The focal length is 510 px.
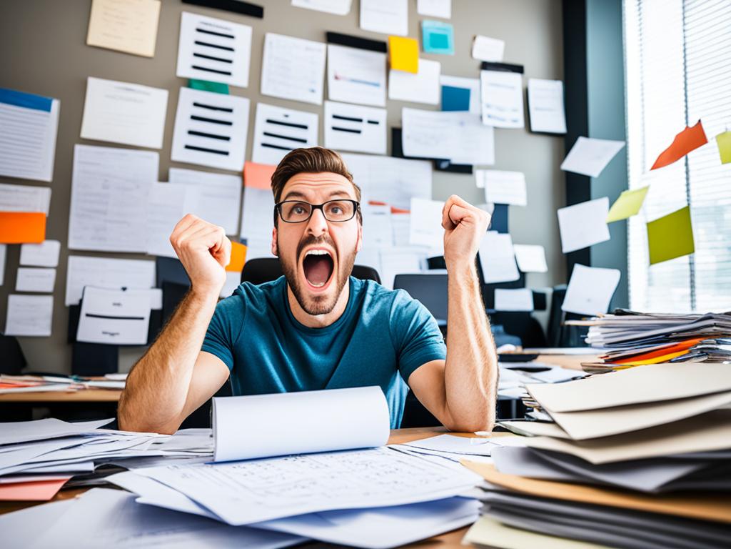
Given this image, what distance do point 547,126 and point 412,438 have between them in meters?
2.32

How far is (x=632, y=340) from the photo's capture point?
3.01ft

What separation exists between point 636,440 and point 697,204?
2095 millimetres

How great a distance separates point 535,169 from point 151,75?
185 centimetres

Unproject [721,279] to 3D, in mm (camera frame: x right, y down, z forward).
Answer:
(1363, 18, 1954)

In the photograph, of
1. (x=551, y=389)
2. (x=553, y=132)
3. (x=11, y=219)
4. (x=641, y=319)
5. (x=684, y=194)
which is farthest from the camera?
(x=553, y=132)

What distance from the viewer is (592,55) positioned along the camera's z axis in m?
2.50

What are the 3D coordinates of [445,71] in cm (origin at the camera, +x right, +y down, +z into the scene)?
(39, -99, 250)

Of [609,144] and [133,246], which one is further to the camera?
[609,144]

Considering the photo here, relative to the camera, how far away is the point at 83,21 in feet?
6.41

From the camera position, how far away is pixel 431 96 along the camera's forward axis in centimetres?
246

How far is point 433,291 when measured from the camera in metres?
1.77

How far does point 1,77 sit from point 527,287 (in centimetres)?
237

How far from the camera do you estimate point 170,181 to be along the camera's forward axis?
2039 mm

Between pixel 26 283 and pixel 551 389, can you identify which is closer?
pixel 551 389

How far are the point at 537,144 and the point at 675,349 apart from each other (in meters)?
2.00

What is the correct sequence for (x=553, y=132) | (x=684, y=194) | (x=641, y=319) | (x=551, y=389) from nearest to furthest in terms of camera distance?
(x=551, y=389), (x=641, y=319), (x=684, y=194), (x=553, y=132)

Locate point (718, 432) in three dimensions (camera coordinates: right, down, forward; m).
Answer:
(0.24, 0.11, 0.35)

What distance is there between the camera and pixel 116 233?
1.95 meters

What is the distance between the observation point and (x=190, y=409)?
0.98 m

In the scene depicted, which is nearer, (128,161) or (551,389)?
(551,389)

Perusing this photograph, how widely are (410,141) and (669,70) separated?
3.84ft

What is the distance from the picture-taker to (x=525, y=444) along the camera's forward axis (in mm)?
411
